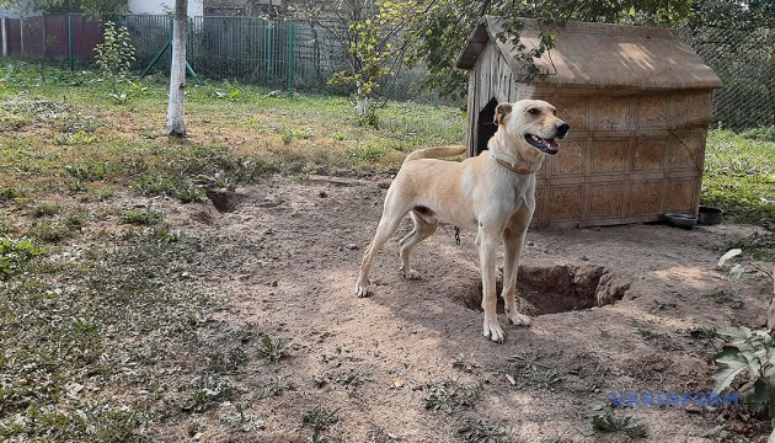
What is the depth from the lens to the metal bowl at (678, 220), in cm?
730.1
